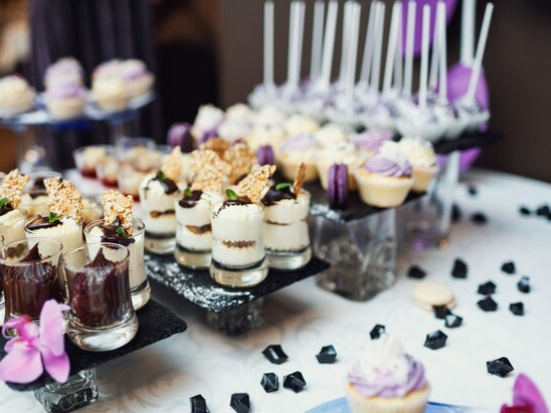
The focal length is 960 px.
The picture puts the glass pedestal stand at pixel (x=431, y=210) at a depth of 104 centimetres.
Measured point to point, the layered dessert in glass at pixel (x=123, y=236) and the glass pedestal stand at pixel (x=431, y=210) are 43 centimetres apart.
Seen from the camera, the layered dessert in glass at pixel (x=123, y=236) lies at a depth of 73 centimetres.
